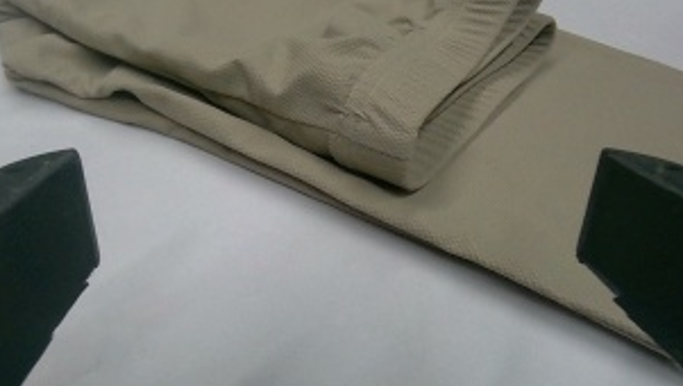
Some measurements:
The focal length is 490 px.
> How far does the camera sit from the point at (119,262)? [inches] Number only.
5.6
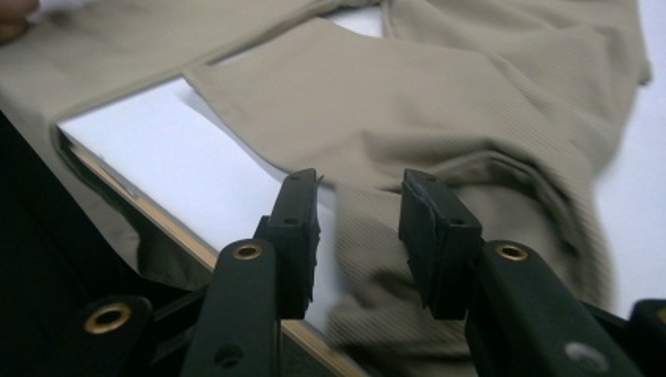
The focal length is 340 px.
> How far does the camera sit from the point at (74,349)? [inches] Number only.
2.0
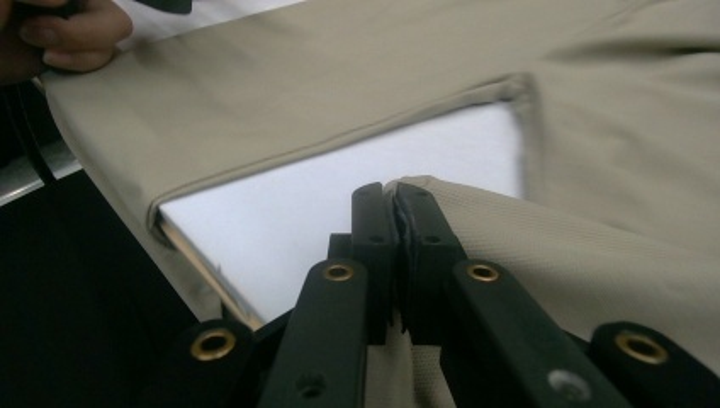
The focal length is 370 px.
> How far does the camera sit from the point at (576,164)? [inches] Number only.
7.3
